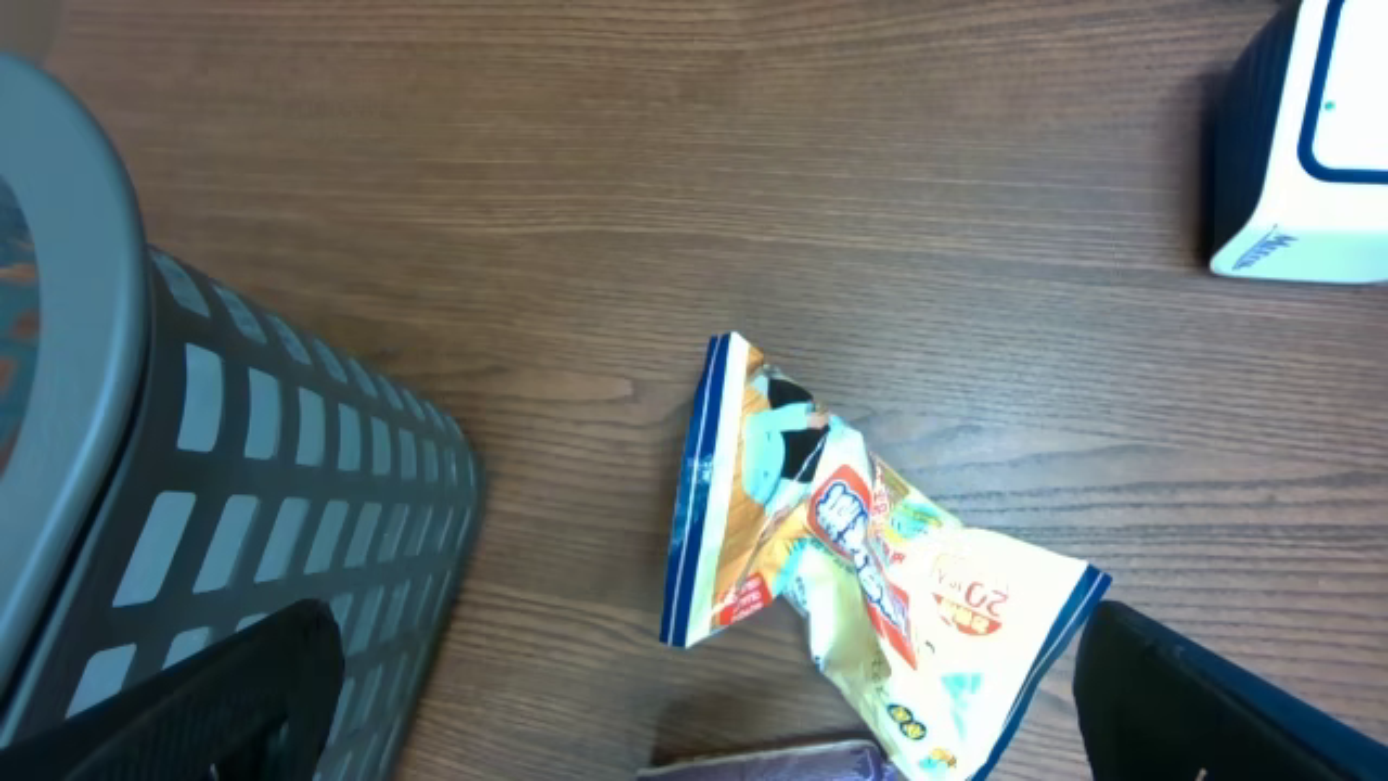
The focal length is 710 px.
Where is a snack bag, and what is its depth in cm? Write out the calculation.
Position in the image: (946, 608)
Opposite edges: (682, 476), (1030, 698)
Apparent size = √((1030 - 682)² + (698 - 476)²) = 413 px
Actual size ≈ 18.1 cm
Distance = focal length × actual size / apparent size = 710 × 18.1 / 413 = 31.1 cm
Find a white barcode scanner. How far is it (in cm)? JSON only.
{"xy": [1297, 176], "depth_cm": 30.0}
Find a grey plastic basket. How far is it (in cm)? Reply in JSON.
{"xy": [239, 480], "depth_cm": 18.5}
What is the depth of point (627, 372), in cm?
40.1
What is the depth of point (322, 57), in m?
0.475
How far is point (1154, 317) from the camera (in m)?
0.364
